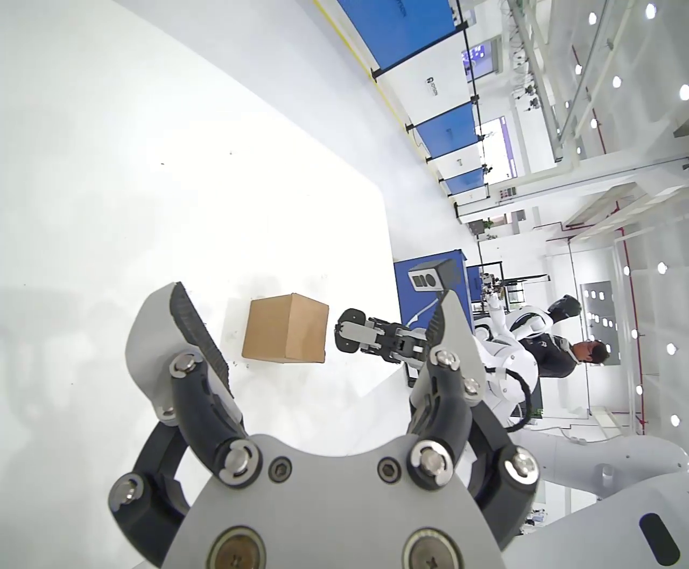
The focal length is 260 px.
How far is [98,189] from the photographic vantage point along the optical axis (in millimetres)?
231

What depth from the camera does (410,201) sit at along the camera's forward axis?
3879 mm

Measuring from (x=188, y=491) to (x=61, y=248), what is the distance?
260 millimetres

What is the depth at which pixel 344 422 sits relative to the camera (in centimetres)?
52.4

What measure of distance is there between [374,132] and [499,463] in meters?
3.573

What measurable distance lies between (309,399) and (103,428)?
0.951 ft

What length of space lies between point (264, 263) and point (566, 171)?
681.2cm

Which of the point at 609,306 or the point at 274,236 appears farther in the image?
the point at 609,306

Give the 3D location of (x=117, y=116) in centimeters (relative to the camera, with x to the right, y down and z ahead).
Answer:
(-22.8, -18.2, 25.1)

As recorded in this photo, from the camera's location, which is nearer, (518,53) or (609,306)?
(518,53)

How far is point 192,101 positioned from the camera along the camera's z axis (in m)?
0.328

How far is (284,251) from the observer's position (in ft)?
1.457

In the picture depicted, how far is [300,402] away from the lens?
0.421m

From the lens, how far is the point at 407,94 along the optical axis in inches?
137.28

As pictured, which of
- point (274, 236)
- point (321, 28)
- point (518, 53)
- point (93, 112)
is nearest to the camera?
point (93, 112)

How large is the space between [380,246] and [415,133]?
4.469 m

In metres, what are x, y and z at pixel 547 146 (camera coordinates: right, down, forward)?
(4.442, -3.015, 5.093)

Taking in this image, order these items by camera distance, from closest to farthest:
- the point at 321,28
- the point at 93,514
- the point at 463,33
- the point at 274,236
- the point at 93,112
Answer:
the point at 93,514 < the point at 93,112 < the point at 274,236 < the point at 321,28 < the point at 463,33

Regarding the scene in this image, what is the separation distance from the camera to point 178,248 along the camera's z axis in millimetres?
291

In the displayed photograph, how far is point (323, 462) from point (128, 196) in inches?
12.47

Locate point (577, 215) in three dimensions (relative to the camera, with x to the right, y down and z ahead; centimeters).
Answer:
(571.9, -178.6, 574.9)

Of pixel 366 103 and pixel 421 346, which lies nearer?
pixel 421 346

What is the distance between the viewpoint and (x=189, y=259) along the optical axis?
300mm
